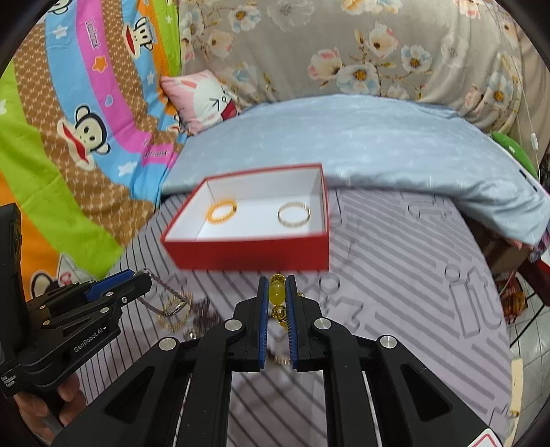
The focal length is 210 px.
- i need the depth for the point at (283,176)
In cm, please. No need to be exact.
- 38 cm
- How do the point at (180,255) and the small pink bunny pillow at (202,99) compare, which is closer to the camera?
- The point at (180,255)
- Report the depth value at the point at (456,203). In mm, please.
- 329 mm
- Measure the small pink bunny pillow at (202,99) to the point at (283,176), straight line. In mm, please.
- 762 mm
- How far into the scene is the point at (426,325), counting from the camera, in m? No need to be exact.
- 0.18 m
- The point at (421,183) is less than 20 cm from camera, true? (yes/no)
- No
